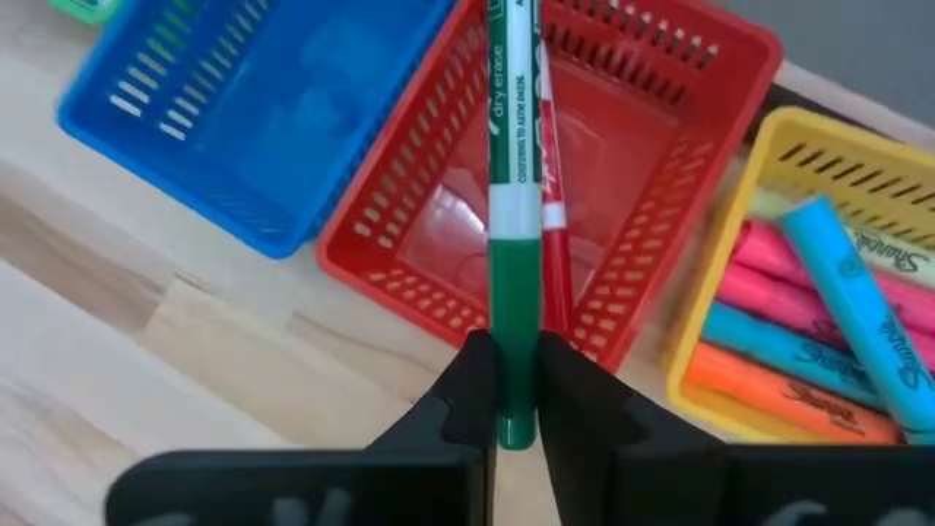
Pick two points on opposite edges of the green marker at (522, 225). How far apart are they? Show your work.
Actual size ≈ 1.0 cm
Edges: (490, 225), (541, 225)
Apparent size = 541 - 490 = 51 px
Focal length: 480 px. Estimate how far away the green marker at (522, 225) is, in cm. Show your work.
Distance from the camera = focal length × actual size / apparent size = 480 × 1.0 / 51 = 9.4 cm
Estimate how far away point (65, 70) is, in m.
0.25
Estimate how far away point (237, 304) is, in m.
0.23
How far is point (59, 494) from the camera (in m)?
0.23
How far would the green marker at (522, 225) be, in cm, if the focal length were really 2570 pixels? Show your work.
Distance from the camera = focal length × actual size / apparent size = 2570 × 1.0 / 51 = 50.4 cm
